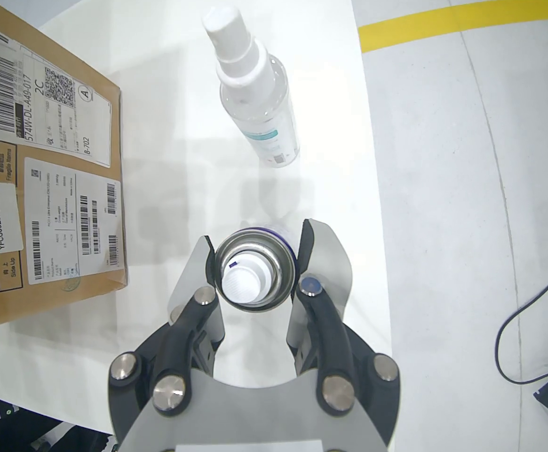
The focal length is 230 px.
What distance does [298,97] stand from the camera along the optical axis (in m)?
0.22

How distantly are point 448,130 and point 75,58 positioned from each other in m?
0.93

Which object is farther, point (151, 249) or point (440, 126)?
point (440, 126)

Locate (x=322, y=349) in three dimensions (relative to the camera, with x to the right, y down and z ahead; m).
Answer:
(0.014, 0.038, 0.069)

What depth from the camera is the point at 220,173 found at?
233 millimetres

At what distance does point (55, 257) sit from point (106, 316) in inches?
4.60

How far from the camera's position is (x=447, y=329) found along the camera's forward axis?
727 mm

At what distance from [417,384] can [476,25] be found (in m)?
1.26

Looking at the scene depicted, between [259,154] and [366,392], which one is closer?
[366,392]

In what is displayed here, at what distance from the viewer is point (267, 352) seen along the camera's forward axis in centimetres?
22.6

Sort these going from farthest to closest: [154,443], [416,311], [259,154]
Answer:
[416,311], [259,154], [154,443]

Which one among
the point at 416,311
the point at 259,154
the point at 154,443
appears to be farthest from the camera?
the point at 416,311

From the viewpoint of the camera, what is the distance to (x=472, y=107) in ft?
2.39

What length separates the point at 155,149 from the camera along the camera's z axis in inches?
9.76

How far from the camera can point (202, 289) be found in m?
0.08

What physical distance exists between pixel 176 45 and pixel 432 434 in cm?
123.5

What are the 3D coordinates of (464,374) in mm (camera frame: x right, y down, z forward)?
(616, 482, 718)

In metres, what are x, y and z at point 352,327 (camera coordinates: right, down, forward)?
(0.071, 0.094, 0.211)

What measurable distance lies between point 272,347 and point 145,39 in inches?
14.87

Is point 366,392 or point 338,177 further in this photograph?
point 338,177

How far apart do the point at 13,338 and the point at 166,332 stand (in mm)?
446

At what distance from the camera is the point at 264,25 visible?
0.737 ft

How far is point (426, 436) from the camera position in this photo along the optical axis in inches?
29.41
